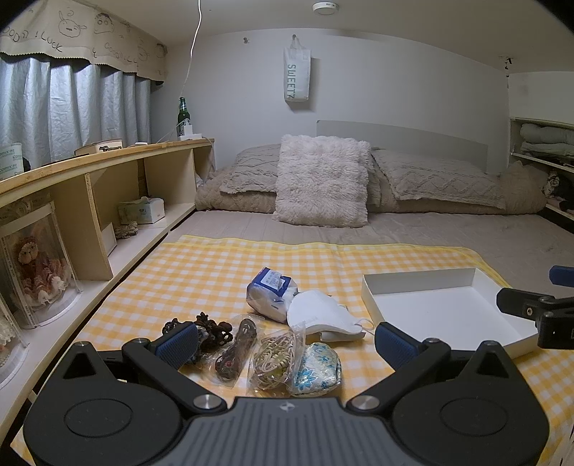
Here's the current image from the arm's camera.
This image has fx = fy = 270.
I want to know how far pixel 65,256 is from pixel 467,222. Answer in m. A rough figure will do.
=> 1.42 m
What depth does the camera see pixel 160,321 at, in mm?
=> 447 mm
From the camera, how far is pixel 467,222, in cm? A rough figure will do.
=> 100 cm
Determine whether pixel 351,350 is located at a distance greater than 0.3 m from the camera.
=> yes
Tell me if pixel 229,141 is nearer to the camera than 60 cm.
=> no
